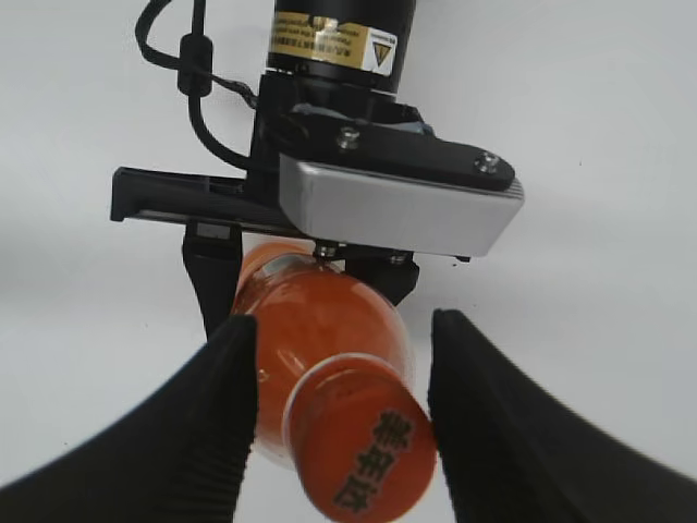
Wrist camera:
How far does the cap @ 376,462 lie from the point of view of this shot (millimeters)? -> ~107mm
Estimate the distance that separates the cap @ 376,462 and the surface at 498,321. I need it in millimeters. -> ~281mm
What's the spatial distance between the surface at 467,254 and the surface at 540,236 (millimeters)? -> ~230mm
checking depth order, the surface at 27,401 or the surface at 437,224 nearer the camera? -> The surface at 437,224
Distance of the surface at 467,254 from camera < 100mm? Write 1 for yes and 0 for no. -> 0
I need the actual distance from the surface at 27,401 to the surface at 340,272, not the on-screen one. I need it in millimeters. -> ~251mm
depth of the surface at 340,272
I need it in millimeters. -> ~183mm
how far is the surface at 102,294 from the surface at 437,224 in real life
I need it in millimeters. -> ~246mm
